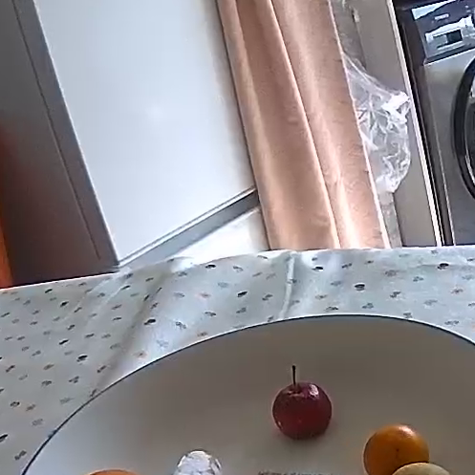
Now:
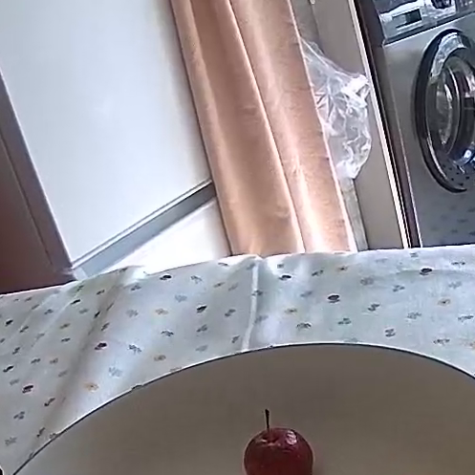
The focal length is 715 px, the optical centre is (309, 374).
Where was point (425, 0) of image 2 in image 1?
[466, 21]
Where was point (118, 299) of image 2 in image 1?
[166, 284]
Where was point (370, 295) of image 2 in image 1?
[392, 284]
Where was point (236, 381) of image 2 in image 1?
[266, 345]
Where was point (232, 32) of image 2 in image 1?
[278, 47]
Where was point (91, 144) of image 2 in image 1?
[141, 149]
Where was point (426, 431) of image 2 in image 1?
[428, 387]
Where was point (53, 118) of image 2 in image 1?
[105, 123]
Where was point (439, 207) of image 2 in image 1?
out of view
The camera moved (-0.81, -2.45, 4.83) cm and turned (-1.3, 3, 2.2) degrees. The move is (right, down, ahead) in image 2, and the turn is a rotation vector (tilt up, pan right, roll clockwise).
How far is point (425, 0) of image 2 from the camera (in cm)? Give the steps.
Same point in image 1: (466, 21)
Lens distortion: too large to triangulate
Estimated depth ≈ 161.4 cm
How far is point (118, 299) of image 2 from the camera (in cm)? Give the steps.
Same point in image 1: (166, 284)
Lens distortion: too large to triangulate
Estimated depth ≈ 46.0 cm
